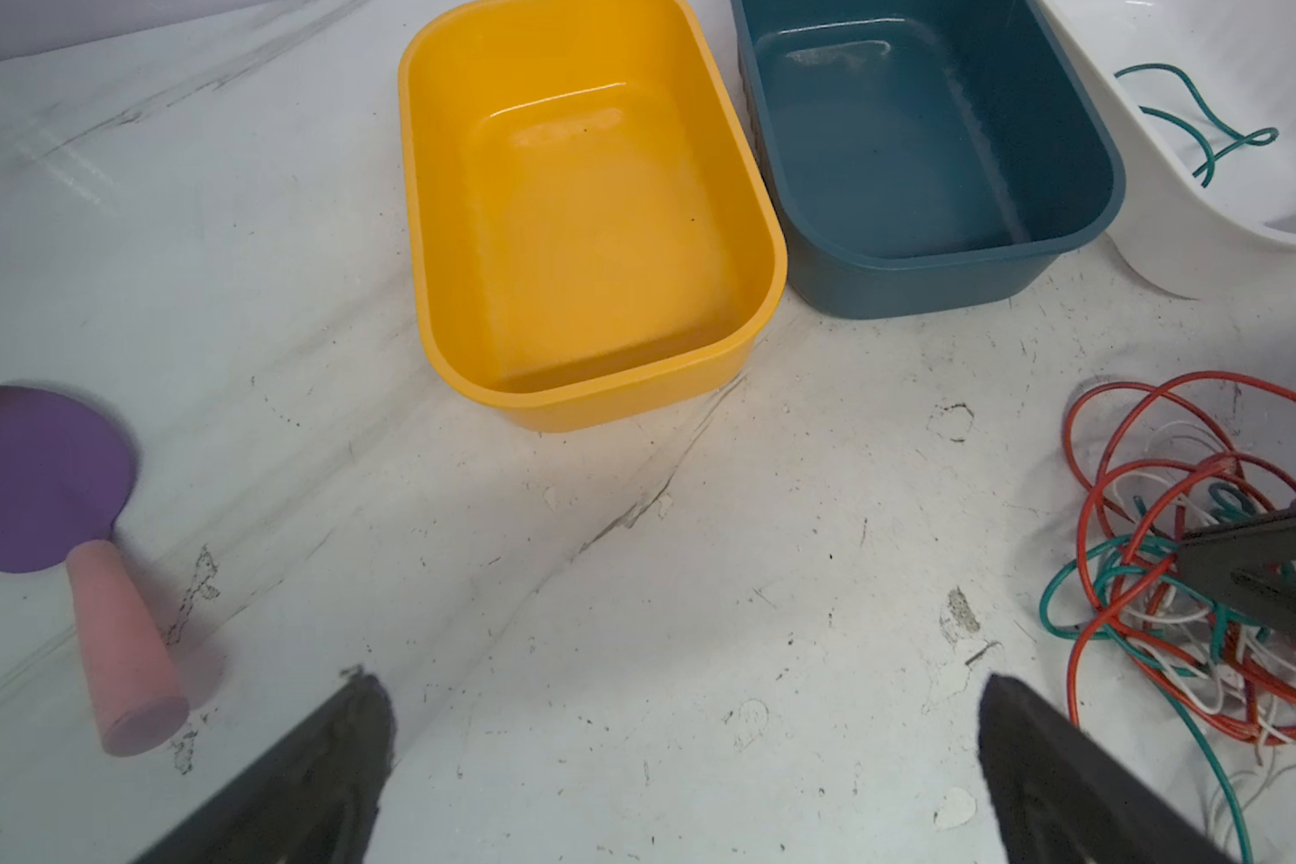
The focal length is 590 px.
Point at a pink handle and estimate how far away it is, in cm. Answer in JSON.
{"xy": [140, 703], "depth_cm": 22.2}
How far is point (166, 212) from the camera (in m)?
0.366
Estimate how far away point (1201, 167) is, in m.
0.345
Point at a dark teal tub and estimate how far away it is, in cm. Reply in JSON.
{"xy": [941, 170], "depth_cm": 35.8}
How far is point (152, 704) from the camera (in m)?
0.224
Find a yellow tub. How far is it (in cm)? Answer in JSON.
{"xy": [598, 253], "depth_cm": 33.9}
